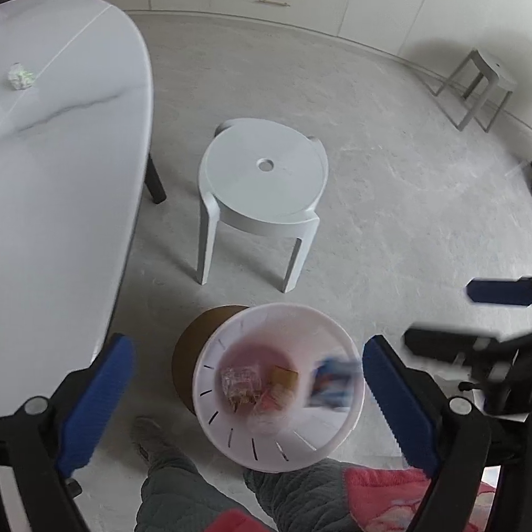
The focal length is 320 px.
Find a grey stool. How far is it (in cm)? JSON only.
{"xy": [264, 177], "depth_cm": 66.2}
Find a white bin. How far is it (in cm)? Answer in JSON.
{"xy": [280, 446], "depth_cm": 46.9}
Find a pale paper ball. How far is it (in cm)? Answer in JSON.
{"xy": [21, 75], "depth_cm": 29.3}
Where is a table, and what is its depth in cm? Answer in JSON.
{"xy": [42, 209], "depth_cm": 25.7}
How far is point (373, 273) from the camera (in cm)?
107.4
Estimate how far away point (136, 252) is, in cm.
103.4
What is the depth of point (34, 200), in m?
0.259
